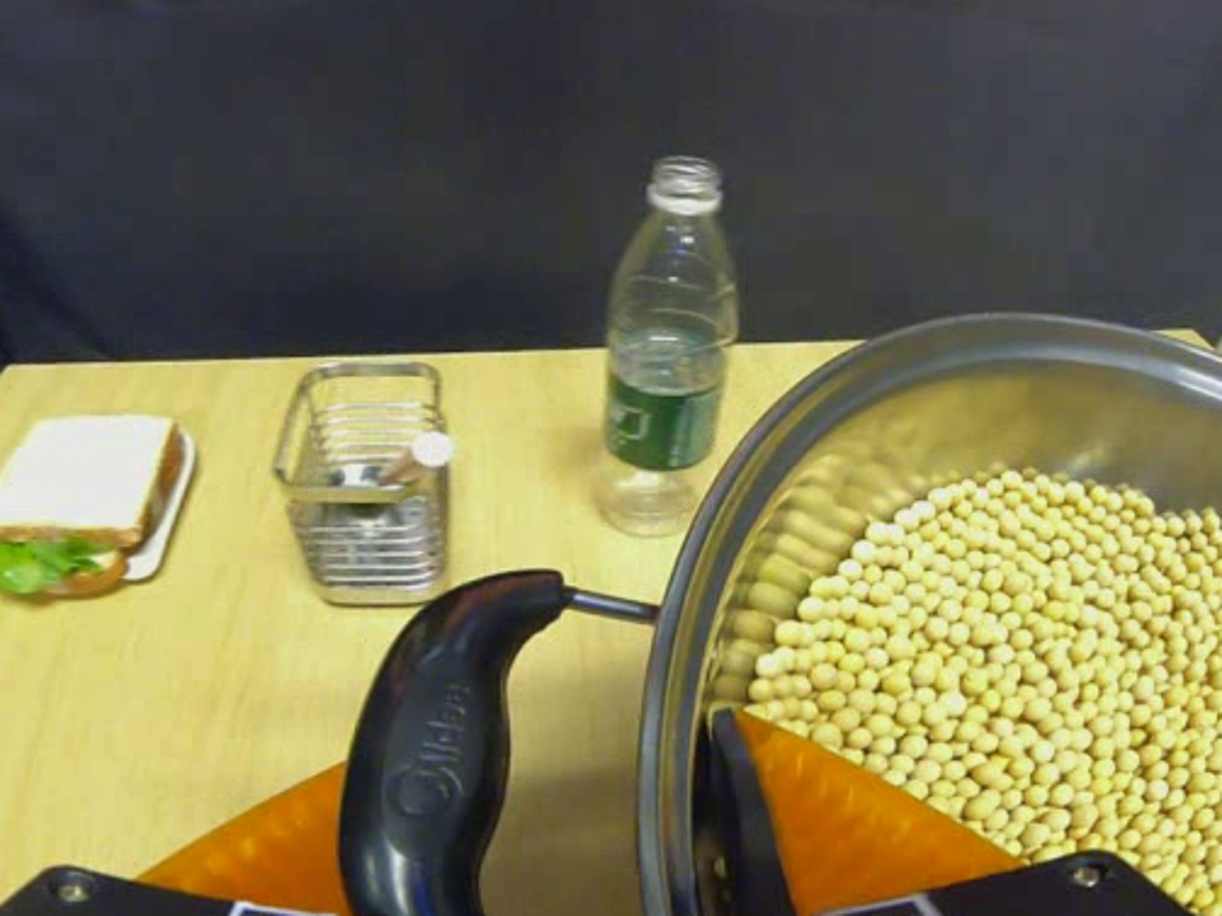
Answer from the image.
true width of the small bottle seen at (674, 280) - 2.1 in
the black side handle seen at (426, 766) depth from viewpoint - 3.7 in
Euclidean distance the sandwich seen at (81, 492) to the small bottle seen at (674, 280) - 13.3 in
